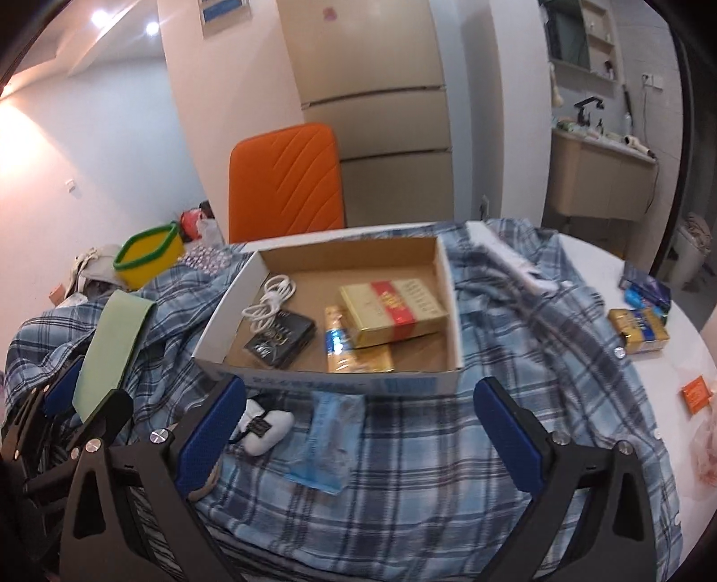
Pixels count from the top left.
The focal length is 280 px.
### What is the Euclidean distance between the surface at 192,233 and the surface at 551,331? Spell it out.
One hundred twenty inches

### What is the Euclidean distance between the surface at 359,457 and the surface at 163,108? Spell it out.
One hundred forty-six inches

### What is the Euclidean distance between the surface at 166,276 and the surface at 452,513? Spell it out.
Nineteen inches

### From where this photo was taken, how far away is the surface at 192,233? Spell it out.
Ninety-seven inches

